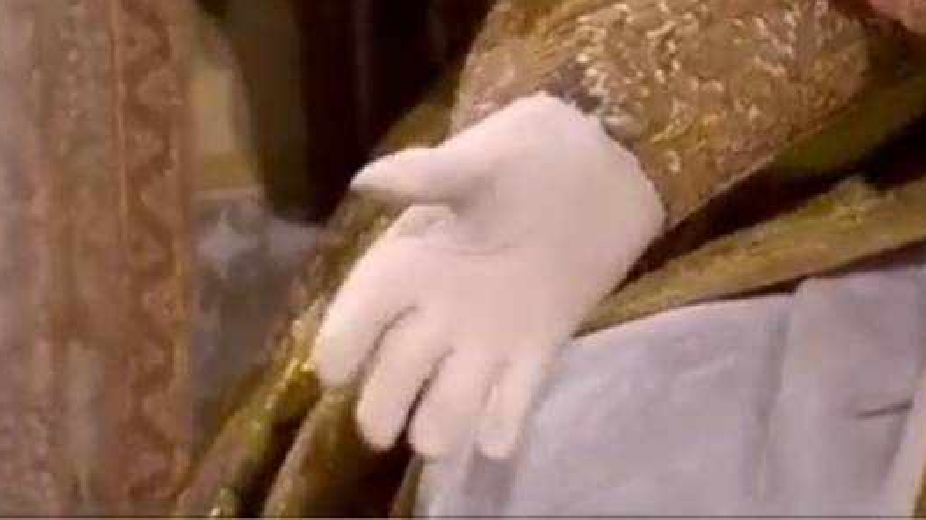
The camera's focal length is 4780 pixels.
<question>Judging by the image, how wide do you think the white glove seen at (482, 271) is? Give it in meters. Tell me briefly.</question>
<answer>roughly 0.10 m</answer>
